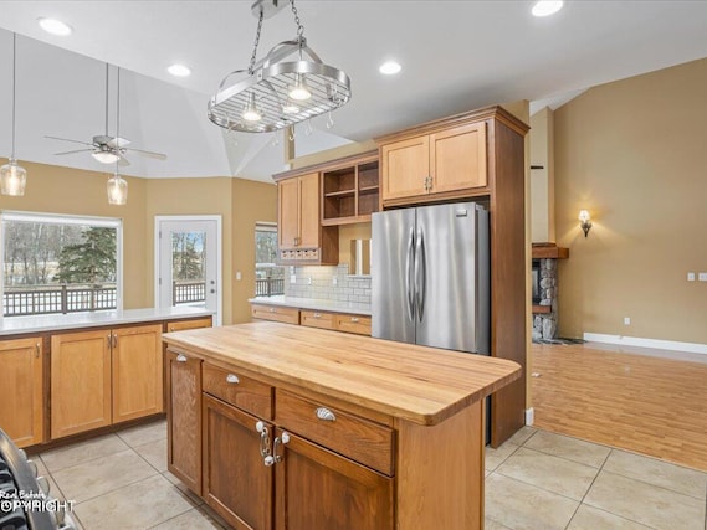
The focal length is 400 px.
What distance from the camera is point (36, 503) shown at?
65 cm

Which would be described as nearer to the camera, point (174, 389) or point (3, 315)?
point (174, 389)

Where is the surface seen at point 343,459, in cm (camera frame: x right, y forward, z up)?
(-4, 133, -65)

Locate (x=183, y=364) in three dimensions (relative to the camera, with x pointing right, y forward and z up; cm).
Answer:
(-94, 215, -55)

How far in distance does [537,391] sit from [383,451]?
371 cm

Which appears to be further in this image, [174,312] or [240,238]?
[240,238]

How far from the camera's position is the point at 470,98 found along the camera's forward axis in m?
3.35

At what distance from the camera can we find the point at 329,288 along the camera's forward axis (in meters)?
4.82

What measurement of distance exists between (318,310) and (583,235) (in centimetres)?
551

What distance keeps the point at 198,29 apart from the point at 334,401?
7.38 ft

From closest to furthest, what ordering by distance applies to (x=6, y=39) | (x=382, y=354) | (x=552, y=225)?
1. (x=382, y=354)
2. (x=6, y=39)
3. (x=552, y=225)

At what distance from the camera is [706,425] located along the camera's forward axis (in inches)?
135

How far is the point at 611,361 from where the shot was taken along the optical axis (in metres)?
5.63

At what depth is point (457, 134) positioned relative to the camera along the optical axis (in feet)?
10.1

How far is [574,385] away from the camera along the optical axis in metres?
4.55

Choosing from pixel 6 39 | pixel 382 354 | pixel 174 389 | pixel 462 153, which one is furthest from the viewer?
pixel 6 39

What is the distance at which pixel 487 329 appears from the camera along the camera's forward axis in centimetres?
294

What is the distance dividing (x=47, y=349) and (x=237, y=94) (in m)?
2.35

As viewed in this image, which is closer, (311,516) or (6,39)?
(311,516)

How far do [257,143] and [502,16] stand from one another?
4.43 m

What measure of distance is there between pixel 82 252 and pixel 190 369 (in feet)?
16.3

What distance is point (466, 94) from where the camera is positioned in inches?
130

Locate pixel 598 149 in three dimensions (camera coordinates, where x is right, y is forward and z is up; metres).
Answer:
(4.24, 7.06, 2.01)
